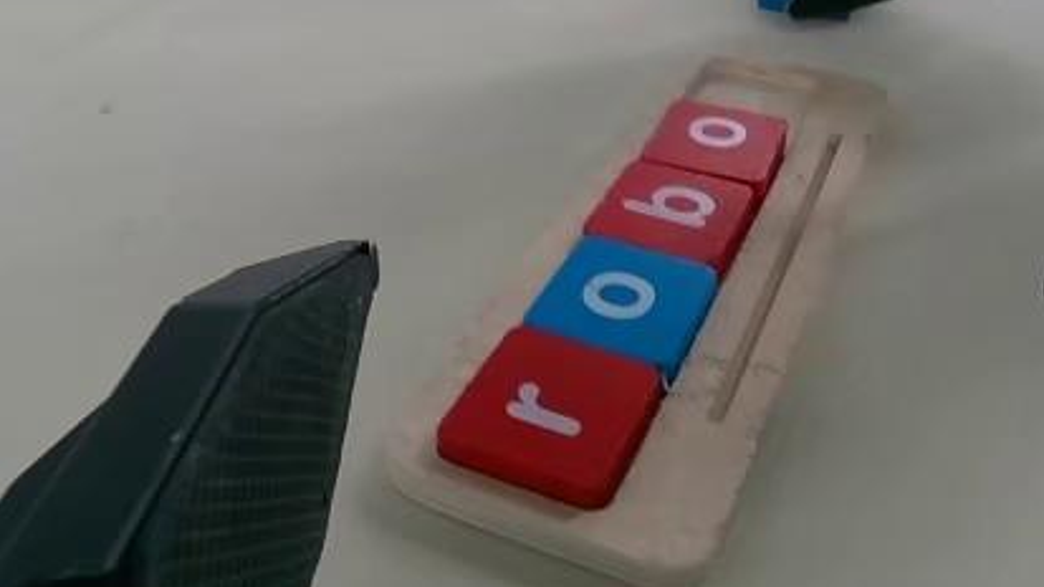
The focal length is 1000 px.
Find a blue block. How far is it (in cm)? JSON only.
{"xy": [630, 302], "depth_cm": 19.7}
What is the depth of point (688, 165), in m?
0.237
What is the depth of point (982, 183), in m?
0.266
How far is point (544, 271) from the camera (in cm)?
22.1
